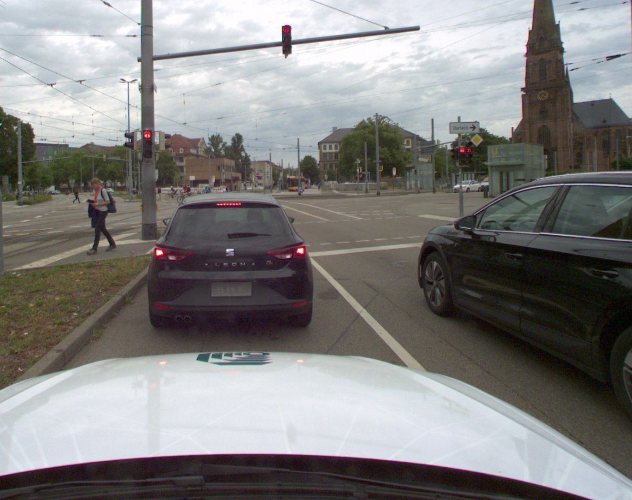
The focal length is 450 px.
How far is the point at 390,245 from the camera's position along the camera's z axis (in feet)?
39.6

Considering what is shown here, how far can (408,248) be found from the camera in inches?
449

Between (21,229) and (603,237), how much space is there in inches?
764

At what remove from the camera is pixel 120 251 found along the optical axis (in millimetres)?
10058

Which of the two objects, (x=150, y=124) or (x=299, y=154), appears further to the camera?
(x=299, y=154)

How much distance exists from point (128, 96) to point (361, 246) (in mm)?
46685

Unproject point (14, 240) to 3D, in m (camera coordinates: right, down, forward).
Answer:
(-9.81, -0.18, 13.06)

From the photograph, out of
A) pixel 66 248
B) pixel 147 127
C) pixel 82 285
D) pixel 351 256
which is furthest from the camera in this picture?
pixel 147 127

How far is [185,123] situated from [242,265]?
24535 mm

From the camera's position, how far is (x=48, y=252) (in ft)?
34.0

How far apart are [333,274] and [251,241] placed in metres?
3.80

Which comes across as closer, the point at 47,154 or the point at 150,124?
the point at 150,124

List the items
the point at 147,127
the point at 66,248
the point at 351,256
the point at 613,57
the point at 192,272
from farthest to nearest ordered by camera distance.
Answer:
the point at 613,57
the point at 147,127
the point at 66,248
the point at 351,256
the point at 192,272

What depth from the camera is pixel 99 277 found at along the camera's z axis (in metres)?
6.58

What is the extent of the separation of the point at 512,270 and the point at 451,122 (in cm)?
1795

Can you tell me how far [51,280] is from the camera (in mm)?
6341

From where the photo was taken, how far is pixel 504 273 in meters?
4.36

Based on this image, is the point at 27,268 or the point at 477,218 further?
the point at 27,268

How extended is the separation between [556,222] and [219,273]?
2916 millimetres

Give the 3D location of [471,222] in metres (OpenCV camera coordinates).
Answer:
(1.56, -0.32, 5.13)

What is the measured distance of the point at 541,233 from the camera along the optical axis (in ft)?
13.4

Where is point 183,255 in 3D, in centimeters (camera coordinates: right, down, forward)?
(-134, 6, 431)

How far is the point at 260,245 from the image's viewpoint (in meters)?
4.36
